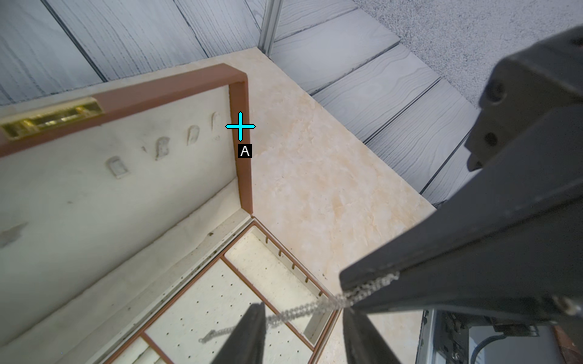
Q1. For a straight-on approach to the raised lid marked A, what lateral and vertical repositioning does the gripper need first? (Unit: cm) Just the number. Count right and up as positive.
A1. -5.1, +5.4

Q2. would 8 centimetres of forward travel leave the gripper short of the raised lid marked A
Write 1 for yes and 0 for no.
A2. 1

